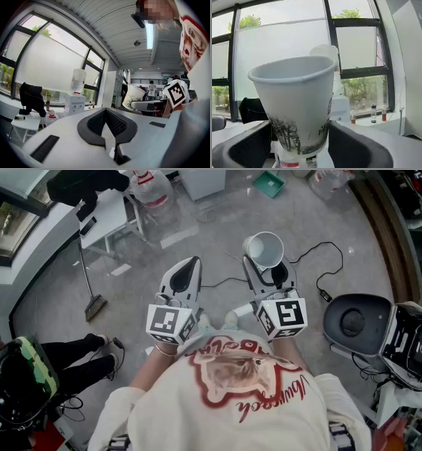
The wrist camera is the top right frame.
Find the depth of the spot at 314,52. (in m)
~0.972 m.
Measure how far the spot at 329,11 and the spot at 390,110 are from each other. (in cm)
~187.7 cm.
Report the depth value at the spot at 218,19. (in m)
~1.467 m.
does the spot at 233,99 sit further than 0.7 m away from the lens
Yes.
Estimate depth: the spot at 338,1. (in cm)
~163.4 cm.
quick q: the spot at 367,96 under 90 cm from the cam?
No.
